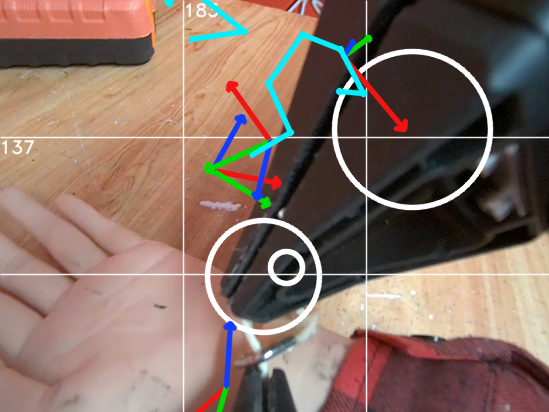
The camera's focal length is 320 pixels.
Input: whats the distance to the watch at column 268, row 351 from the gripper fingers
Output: About 0.009 m.
